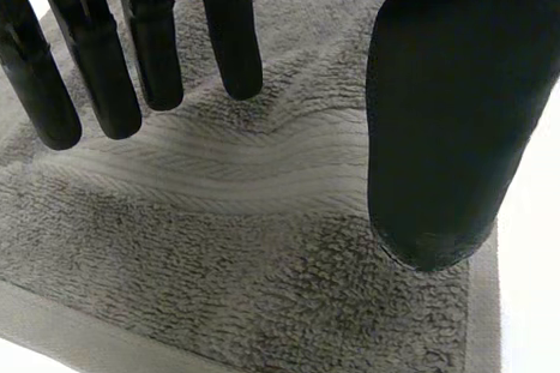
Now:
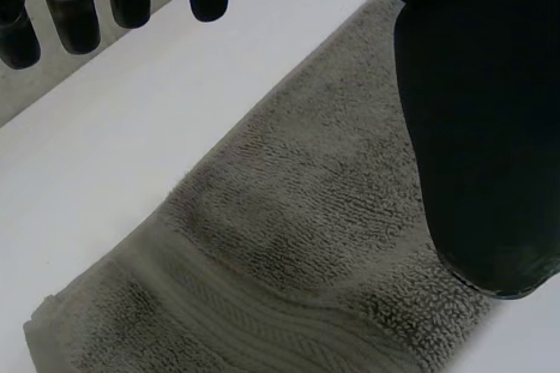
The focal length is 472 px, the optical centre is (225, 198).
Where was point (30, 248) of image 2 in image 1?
out of view
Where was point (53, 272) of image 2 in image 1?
out of view
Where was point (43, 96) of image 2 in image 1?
out of view
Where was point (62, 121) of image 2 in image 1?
out of view
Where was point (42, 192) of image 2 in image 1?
out of view
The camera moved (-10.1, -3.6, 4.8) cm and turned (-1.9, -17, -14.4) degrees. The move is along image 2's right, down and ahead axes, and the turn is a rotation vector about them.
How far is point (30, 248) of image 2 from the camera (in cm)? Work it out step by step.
Same point in image 1: out of view, so can't triangulate
Depth by eye ≈ 36.1 cm
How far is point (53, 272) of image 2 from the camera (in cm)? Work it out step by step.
Same point in image 1: out of view, so can't triangulate
Depth by eye ≈ 32.3 cm
